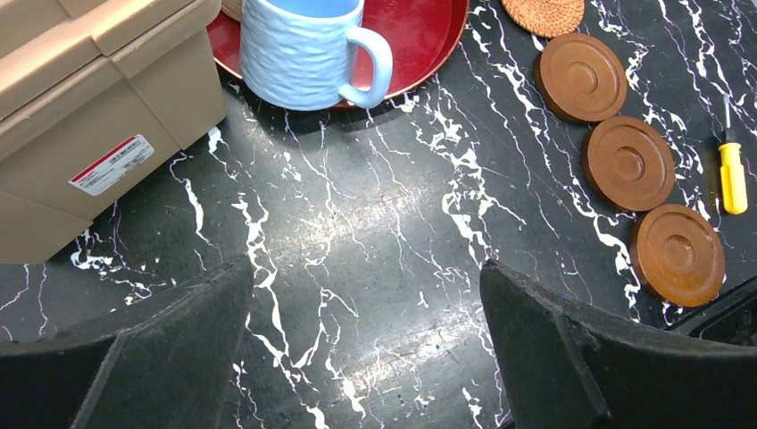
Judging by the image, how wide do you think the brown coasters is?
0.110 meters

How far would I have to move to get from the brown coasters at (629, 163) to the yellow-handled screwdriver at (733, 177) in a straight line?
0.128 meters

I need to know which of the blue cup and the yellow-handled screwdriver is farther from the camera.
The yellow-handled screwdriver

